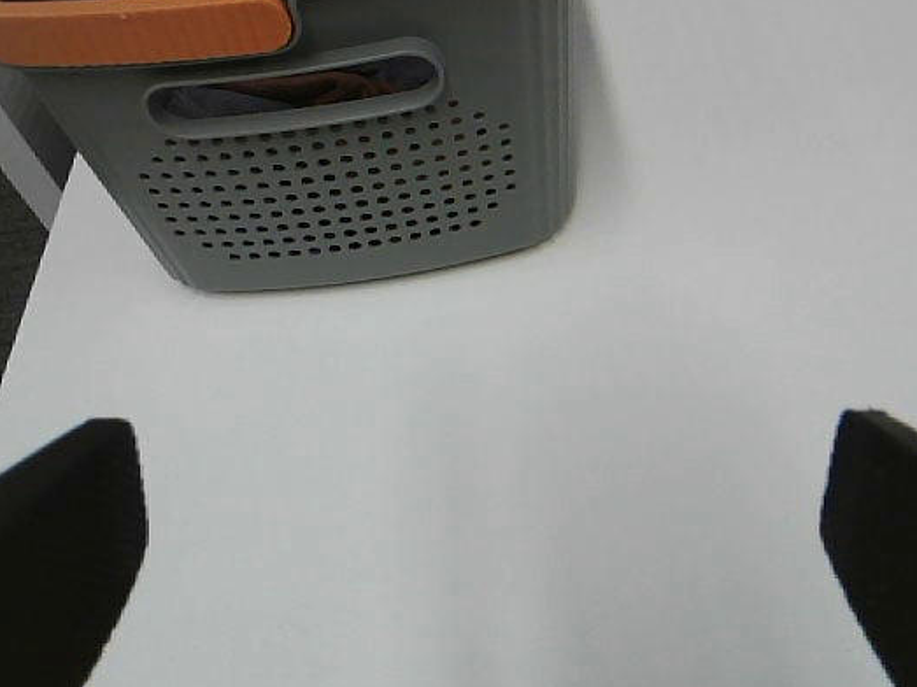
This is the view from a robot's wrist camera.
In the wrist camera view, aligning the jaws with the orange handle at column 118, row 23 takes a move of 127 mm left and 38 mm up.
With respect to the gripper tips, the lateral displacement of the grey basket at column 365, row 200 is 51 mm left.
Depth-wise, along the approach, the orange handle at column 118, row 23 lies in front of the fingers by 218 mm.
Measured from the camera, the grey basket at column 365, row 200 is 404 mm away.
